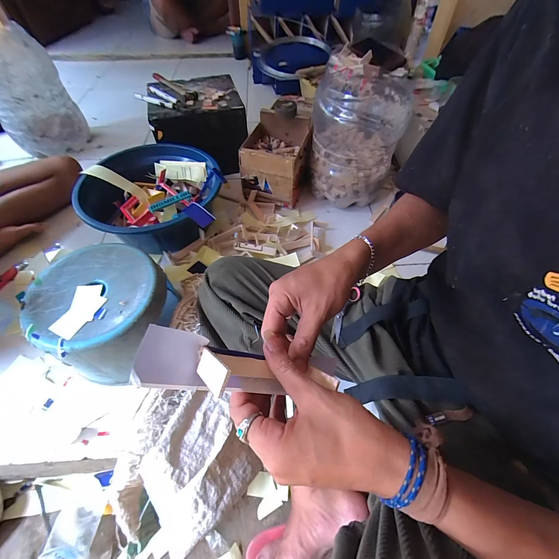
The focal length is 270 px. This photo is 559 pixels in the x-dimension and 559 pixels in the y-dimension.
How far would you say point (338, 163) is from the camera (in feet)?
2.421

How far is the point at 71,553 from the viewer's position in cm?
46.3

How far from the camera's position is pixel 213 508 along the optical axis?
0.363 meters

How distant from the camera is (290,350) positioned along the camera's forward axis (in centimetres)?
26.1

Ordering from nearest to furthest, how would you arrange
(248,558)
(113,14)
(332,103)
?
(248,558), (332,103), (113,14)

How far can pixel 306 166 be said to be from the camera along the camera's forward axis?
88.5cm

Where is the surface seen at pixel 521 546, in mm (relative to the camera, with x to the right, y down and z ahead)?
(150, 166, 169)

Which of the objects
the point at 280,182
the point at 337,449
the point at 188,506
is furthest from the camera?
the point at 280,182

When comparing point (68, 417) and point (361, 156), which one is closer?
point (68, 417)

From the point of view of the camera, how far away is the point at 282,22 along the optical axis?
118.1 centimetres

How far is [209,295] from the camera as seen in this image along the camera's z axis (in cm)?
50.3

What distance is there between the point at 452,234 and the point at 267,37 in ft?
4.362

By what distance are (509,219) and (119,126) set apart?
131.0cm

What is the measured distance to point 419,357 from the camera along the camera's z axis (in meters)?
0.409

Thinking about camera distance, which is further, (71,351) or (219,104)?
(219,104)

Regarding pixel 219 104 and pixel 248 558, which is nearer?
pixel 248 558

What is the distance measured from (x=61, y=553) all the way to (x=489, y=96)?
2.786ft

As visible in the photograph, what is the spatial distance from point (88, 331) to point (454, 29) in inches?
58.63

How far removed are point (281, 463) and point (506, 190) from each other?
279mm

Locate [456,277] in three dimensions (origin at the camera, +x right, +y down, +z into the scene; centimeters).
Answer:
(21.4, -0.3, 32.9)

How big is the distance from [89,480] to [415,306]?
71.3cm

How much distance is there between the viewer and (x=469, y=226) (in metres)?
0.274

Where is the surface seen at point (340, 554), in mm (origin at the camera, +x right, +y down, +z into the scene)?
(52, 235, 232)
